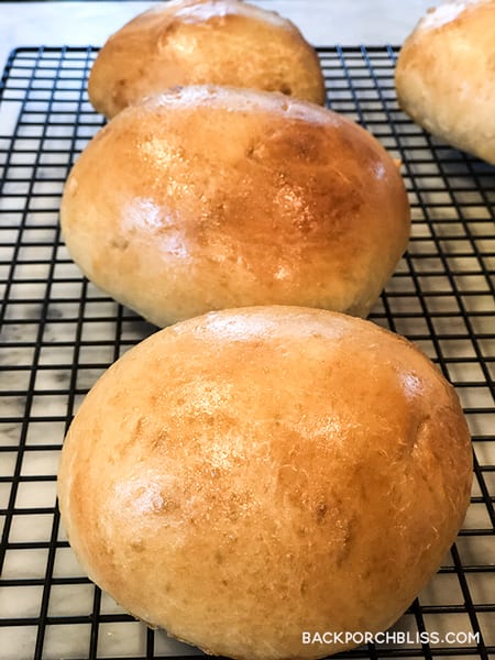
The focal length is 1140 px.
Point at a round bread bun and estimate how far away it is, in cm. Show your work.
Position in the image: (235, 205)
Endpoints: (64, 201), (407, 211)
Size in pixels = √((407 - 64)² + (211 - 201)²) = 343 px
True size ≈ 12.0 cm
Distance from the camera = focal length × true size / size in pixels = 1140 × 12.0 / 343 = 39.9 cm
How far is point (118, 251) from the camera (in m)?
0.401
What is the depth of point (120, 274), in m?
0.403
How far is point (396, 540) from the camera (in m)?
0.319
